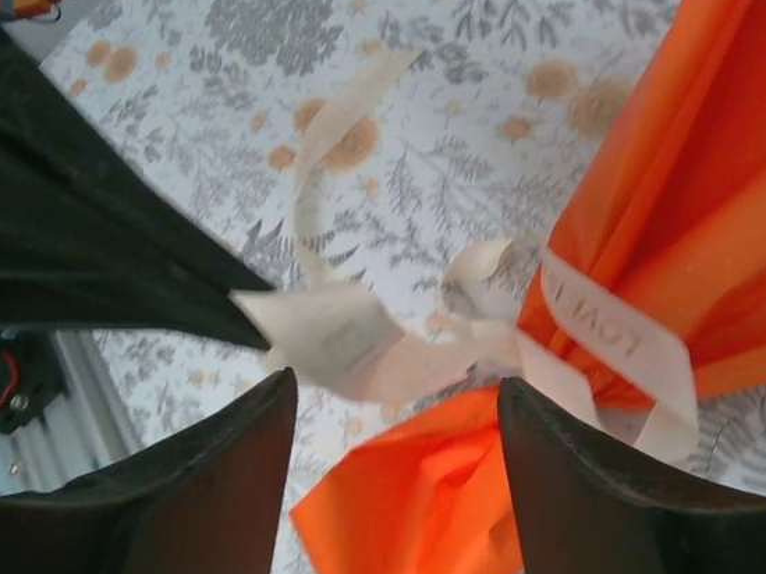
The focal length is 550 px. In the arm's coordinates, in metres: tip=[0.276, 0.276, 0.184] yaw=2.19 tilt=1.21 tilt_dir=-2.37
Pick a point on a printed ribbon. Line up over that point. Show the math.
Printed ribbon: at (330, 329)
Spot straight below the gripper: (396, 387)
Gap right in the image: about -0.005 m
Gap up in the image: about 0.008 m
Image right, in the arm's axes = (cos(yaw), sin(yaw)) = (cos(2.19), sin(2.19)) = (-0.580, 0.814)
Image up, in the arm's axes = (-sin(yaw), cos(yaw)) = (-0.814, -0.580)
Move = gap right * image right + gap up * image up = -0.005 * (-0.580, 0.814) + 0.008 * (-0.814, -0.580) = (-0.004, -0.009) m
New position = tip + move = (0.276, 0.276) + (-0.004, -0.009) = (0.272, 0.267) m
Length of the move = sqrt((-0.004)^2 + (-0.009)^2) = 0.010 m
Lined up to begin with (within 0.02 m)? 0.010 < 0.02, so yes
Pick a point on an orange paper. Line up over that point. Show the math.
Orange paper: at (704, 215)
Spot straight below the gripper: (396, 387)
Gap right in the image: about 0.099 m
Gap up in the image: about 0.084 m
Image right, in the arm's axes = (cos(yaw), sin(yaw)) = (cos(2.19), sin(2.19)) = (-0.580, 0.814)
Image up, in the arm's axes = (-sin(yaw), cos(yaw)) = (-0.814, -0.580)
Move = gap right * image right + gap up * image up = 0.099 * (-0.580, 0.814) + 0.084 * (-0.814, -0.580) = (-0.126, 0.032) m
New position = tip + move = (0.276, 0.276) + (-0.126, 0.032) = (0.150, 0.308) m
Length of the move = sqrt((-0.126)^2 + 0.032^2) = 0.130 m
Lined up to begin with (within 0.02 m)? 0.130 >= 0.02, so no
